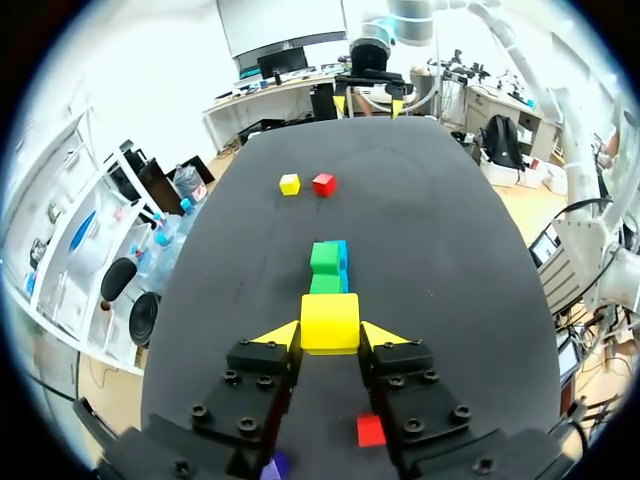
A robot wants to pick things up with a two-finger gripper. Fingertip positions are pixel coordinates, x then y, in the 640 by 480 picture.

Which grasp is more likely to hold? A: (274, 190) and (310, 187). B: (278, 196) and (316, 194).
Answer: A

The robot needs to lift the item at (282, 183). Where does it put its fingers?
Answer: [[279, 189], [304, 187]]

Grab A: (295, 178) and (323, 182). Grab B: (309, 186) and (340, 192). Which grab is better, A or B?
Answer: B

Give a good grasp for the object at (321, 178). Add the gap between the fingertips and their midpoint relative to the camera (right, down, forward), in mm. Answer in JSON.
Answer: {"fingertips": [[306, 192], [343, 184]], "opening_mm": 74, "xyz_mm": [-9, -108, 397]}

